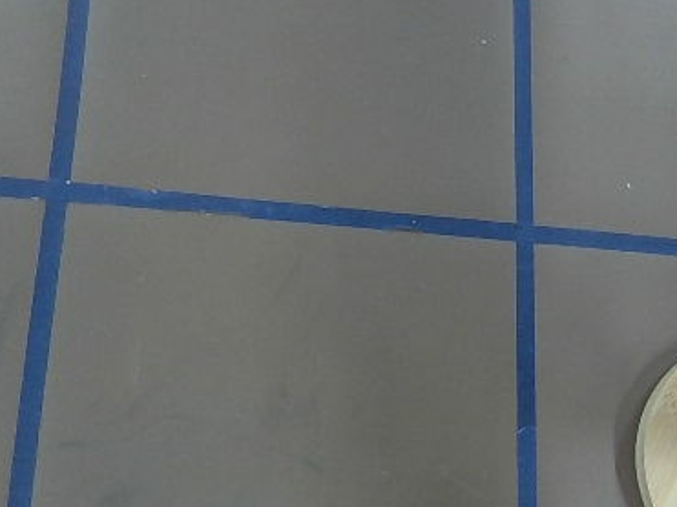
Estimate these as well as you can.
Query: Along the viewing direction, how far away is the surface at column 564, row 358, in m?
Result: 0.434
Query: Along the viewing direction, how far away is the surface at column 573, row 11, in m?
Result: 0.485
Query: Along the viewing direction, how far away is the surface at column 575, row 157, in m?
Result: 0.463
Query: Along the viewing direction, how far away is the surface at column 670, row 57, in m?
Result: 0.488
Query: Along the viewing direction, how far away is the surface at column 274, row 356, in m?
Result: 0.411
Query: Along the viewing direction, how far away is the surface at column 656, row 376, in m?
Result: 0.439
